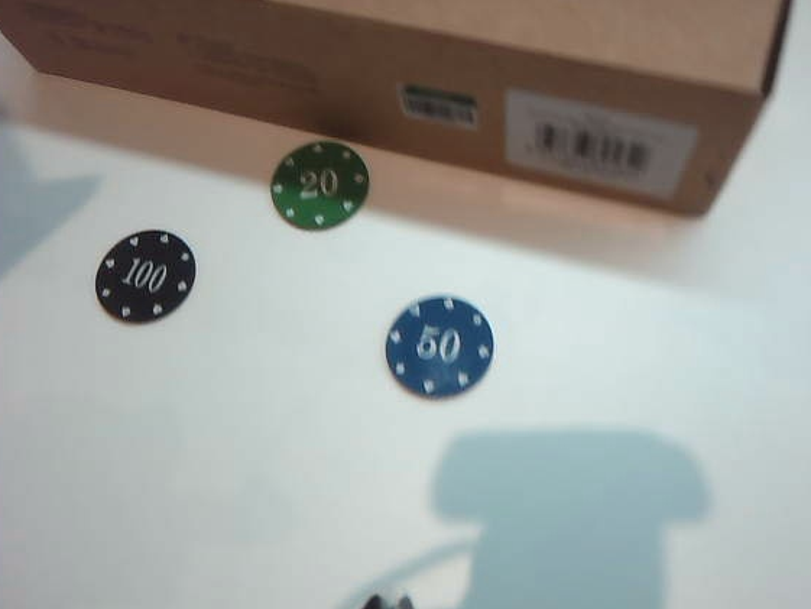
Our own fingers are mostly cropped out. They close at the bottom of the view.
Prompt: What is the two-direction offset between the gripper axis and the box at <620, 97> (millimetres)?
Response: 56 mm to the right, then 42 mm up.

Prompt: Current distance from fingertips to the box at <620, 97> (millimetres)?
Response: 158 mm.

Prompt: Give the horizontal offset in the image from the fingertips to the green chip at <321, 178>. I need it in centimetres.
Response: 4.6 cm to the left.

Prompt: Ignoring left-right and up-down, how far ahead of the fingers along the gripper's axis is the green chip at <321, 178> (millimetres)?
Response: 191 mm.

